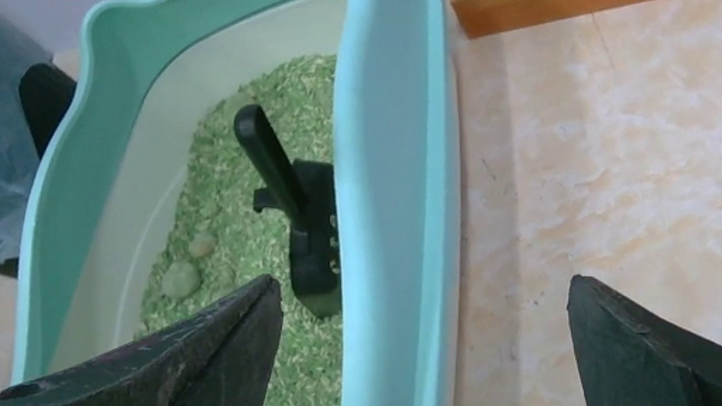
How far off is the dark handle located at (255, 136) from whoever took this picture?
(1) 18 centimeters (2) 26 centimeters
2
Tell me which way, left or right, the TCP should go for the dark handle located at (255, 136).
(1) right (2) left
2
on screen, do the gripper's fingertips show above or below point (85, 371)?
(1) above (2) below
1
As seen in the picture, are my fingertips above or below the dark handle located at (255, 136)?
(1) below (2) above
1
